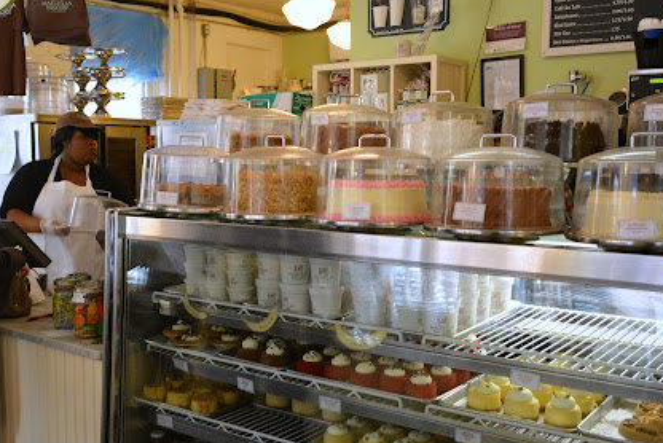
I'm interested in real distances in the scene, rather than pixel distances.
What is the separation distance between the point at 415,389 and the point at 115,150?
16.7ft

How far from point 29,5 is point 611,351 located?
17.4 ft

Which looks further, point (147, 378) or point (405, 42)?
point (405, 42)

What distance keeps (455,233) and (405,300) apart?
308mm

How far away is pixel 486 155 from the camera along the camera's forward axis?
1.85 m

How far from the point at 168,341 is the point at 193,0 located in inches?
294

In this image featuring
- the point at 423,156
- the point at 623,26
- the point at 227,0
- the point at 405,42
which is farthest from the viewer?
the point at 227,0

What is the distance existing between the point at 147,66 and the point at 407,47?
449 centimetres

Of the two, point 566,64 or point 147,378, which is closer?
point 147,378

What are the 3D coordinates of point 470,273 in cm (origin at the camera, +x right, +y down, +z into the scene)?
(35, 13, 184)

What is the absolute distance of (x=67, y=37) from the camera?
5.71m

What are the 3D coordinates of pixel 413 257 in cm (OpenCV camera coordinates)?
(21, 9, 183)

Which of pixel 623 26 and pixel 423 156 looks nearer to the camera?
pixel 423 156

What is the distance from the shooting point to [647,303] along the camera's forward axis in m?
1.69

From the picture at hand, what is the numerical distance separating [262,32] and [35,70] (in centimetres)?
420

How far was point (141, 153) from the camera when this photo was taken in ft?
22.4

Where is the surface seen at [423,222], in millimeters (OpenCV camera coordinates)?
(254, 3, 2030)

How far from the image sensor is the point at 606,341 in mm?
1932

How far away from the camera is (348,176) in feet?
6.69

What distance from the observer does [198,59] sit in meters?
9.33

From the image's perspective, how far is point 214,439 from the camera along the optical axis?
2.38 m

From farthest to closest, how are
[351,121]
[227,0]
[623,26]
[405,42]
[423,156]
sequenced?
[227,0], [405,42], [623,26], [351,121], [423,156]

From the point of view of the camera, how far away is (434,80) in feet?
16.4
